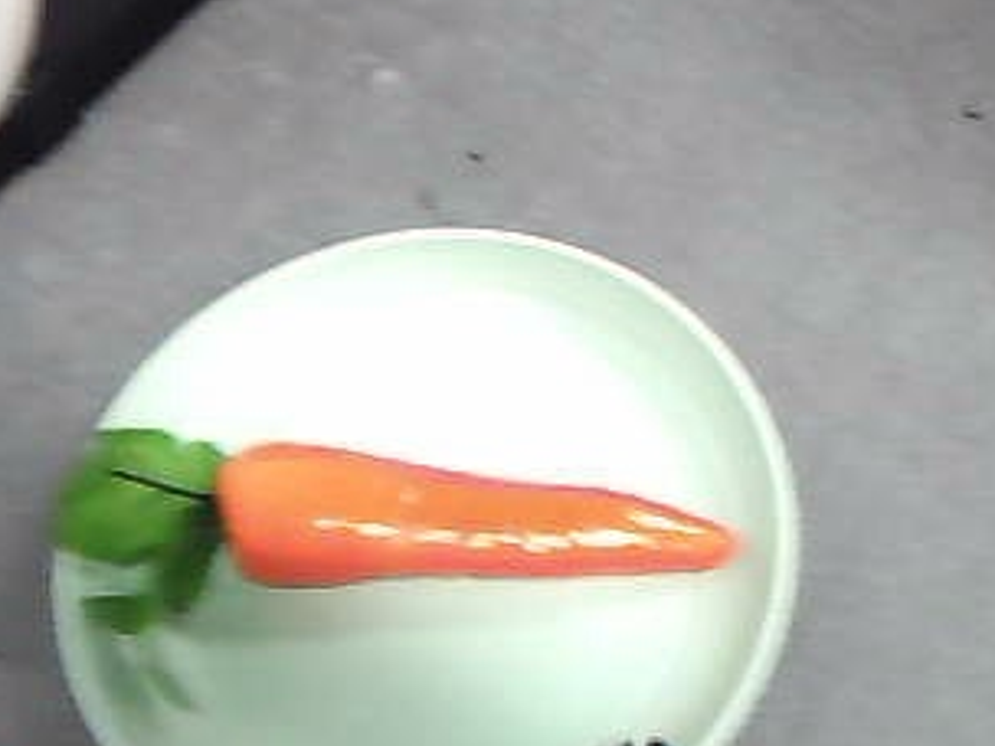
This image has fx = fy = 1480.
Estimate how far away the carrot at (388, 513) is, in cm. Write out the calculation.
True span ~ 12.5 cm
Edges: (217, 513), (685, 513)
Span in the image = 685 - 217 = 468 px
Depth = focal length * true span / span in the image = 1480 * 12.5 / 468 = 39.5 cm
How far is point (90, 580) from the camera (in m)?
0.398
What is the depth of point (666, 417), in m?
0.418
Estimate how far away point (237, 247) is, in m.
0.483
